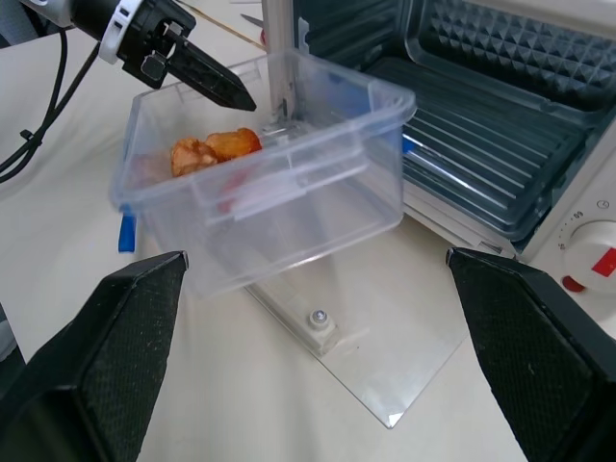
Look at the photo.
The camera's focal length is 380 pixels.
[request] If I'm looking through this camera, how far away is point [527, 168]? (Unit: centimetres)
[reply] ~29.9 centimetres.
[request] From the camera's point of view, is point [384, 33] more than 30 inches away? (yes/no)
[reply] No.
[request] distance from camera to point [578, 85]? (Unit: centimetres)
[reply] ~33.8 centimetres.
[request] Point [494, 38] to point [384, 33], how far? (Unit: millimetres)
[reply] ~106 millimetres.
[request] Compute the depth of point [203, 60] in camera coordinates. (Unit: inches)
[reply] ~11.1 inches.
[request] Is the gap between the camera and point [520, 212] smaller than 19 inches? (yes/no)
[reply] Yes.
